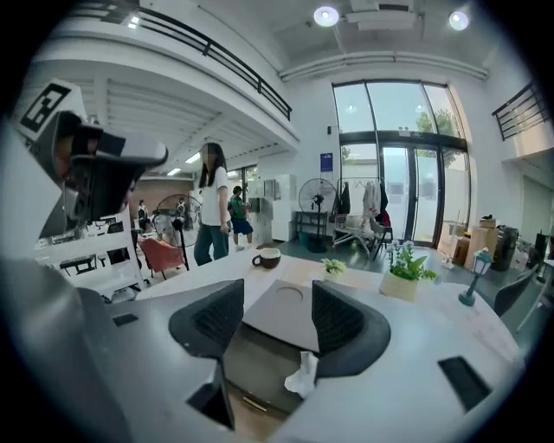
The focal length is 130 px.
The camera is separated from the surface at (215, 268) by 0.57 m.
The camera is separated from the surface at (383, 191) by 2.34 m.
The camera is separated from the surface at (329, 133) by 2.92 m.
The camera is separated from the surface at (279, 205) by 3.42 m.
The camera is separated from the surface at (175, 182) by 4.88 m.
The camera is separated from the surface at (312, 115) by 3.03 m.
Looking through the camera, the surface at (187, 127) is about 2.24 m away.
